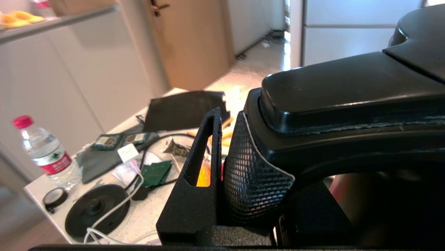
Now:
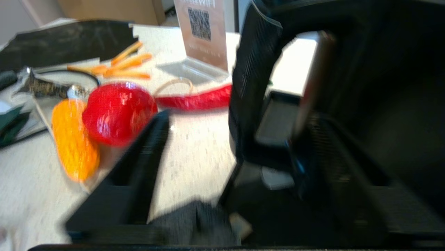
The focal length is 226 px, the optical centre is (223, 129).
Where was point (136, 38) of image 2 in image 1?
[228, 112]
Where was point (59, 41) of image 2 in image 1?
[178, 109]
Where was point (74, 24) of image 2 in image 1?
[186, 94]
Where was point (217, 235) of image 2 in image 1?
out of view
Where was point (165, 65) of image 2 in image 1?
hidden
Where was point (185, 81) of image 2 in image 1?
hidden
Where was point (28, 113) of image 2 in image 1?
[170, 165]
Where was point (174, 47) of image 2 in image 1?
hidden
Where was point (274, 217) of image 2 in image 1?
out of view
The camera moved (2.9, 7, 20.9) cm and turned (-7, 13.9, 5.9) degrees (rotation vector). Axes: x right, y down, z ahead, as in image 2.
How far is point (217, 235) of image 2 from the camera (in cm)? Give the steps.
Match in image 1: out of view, so can't triangulate
Estimated depth: about 17.6 cm
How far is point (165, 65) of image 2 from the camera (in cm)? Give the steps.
Match in image 1: hidden, so can't triangulate
Estimated depth: about 42.6 cm
